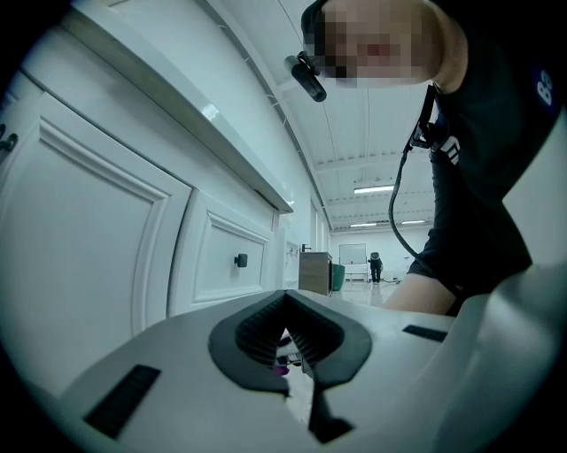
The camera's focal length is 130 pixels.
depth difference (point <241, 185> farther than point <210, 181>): 0.09 m
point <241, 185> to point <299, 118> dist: 2.49 m
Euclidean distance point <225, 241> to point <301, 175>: 2.66 m
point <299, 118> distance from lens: 1.99 m
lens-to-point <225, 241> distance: 0.27 m
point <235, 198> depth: 0.31 m
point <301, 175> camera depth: 2.65 m
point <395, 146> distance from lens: 2.15 m
